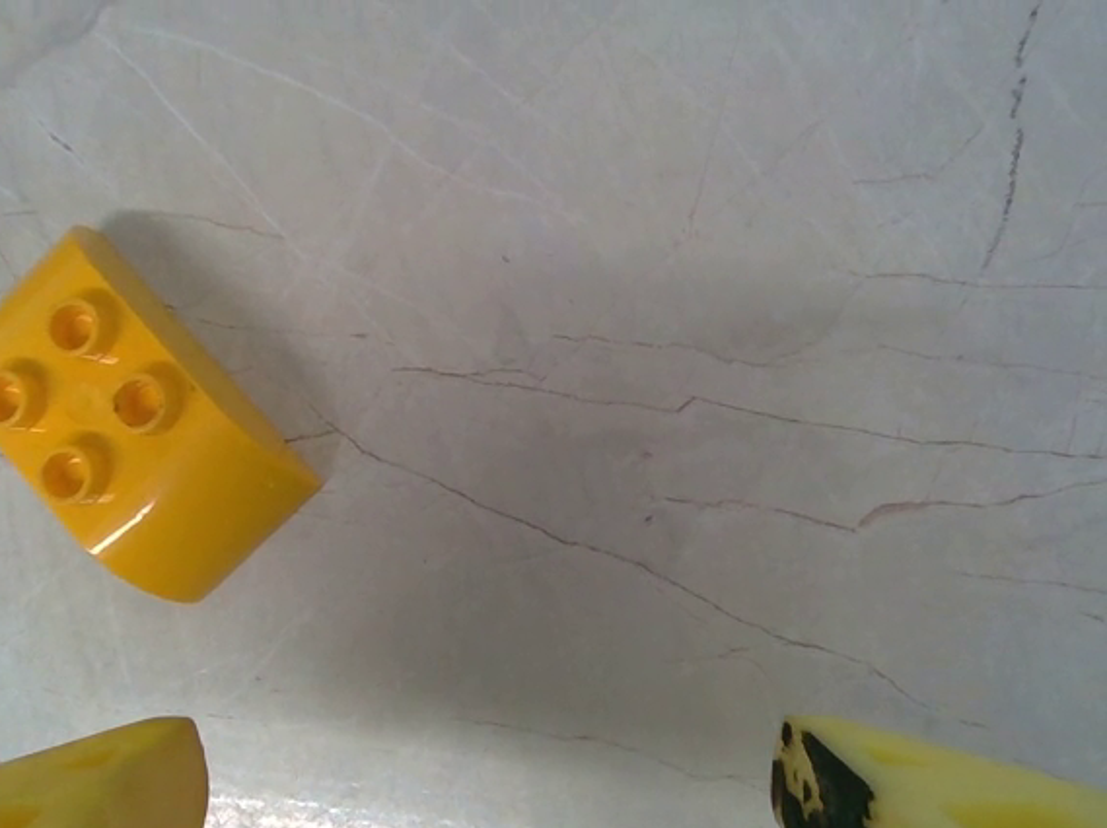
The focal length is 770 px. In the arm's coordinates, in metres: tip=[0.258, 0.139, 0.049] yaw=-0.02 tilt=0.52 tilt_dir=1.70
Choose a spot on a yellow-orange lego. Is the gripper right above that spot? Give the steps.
Yellow-orange lego: at (125, 416)
Where the gripper would land: (505, 686)
Error right in the picture ≈ -0.056 m
Error up in the picture ≈ 0.045 m
Picture right, in the arm's axes = (cos(yaw), sin(yaw)) = (cos(-0.02), sin(-0.02)) = (1.000, -0.020)
Picture up, in the arm's axes = (-sin(yaw), cos(yaw)) = (0.020, 1.000)
Move = error right * picture right + error up * picture up = -0.056 * (1.000, -0.020) + 0.045 * (0.020, 1.000) = (-0.055, 0.046) m
Target = tip + move = (0.258, 0.139) + (-0.055, 0.046) = (0.203, 0.185) m
Distance to move = sqrt((-0.055)^2 + 0.046^2) = 0.072 m
Lined up (within 0.02 m)? 0.072 >= 0.02, so no
